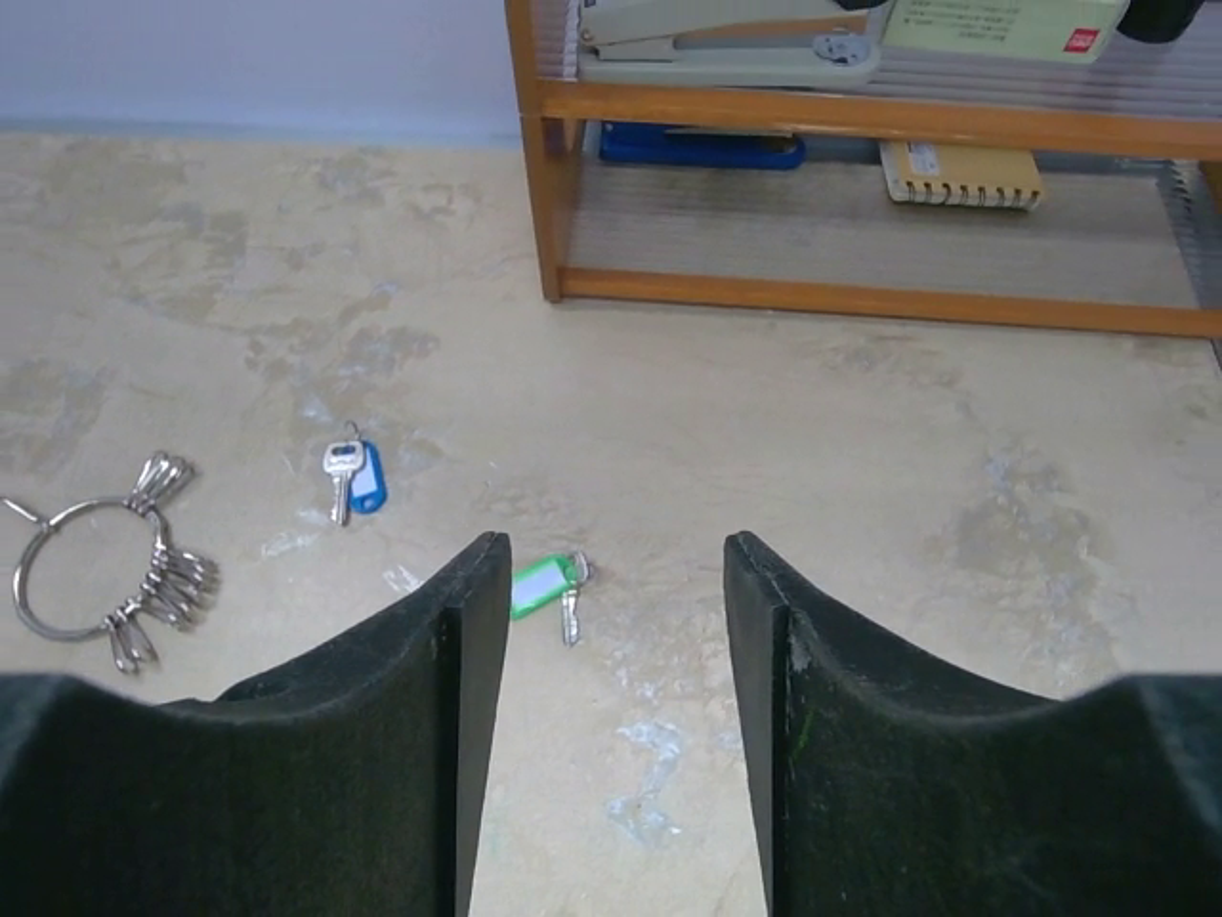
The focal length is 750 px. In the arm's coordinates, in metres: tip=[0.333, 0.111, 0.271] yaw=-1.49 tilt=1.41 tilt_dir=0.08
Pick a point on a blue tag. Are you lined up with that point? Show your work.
Blue tag: at (367, 497)
Going straight down, the gripper lands at: (642, 755)
Gap right in the image ≈ -0.157 m
Gap up in the image ≈ 0.142 m
Image right, in the arm's axes = (cos(yaw), sin(yaw)) = (cos(-1.49), sin(-1.49)) = (0.081, -0.997)
Image up, in the arm's axes = (-sin(yaw), cos(yaw)) = (0.997, 0.081)
Move = gap right × image right + gap up × image up = -0.157 × (0.081, -0.997) + 0.142 × (0.997, 0.081) = (0.129, 0.168) m
New position = tip + move = (0.333, 0.111) + (0.129, 0.168) = (0.462, 0.279) m
Distance to move = √(0.129² + 0.168²) = 0.212 m
Lined up (within 0.02 m)? 0.212 ≥ 0.02, so no
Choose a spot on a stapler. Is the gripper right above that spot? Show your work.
Stapler: at (669, 42)
Going straight down, the gripper lands at: (642, 755)
Gap right in the image ≈ 0.022 m
Gap up in the image ≈ 0.296 m
Image right, in the arm's axes = (cos(yaw), sin(yaw)) = (cos(-1.49), sin(-1.49)) = (0.081, -0.997)
Image up, in the arm's axes = (-sin(yaw), cos(yaw)) = (0.997, 0.081)
Move = gap right × image right + gap up × image up = 0.022 × (0.081, -0.997) + 0.296 × (0.997, 0.081) = (0.297, 0.002) m
New position = tip + move = (0.333, 0.111) + (0.297, 0.002) = (0.630, 0.113) m
Distance to move = √(0.297² + 0.002²) = 0.297 m
Lined up (within 0.02 m)? 0.297 ≥ 0.02, so no
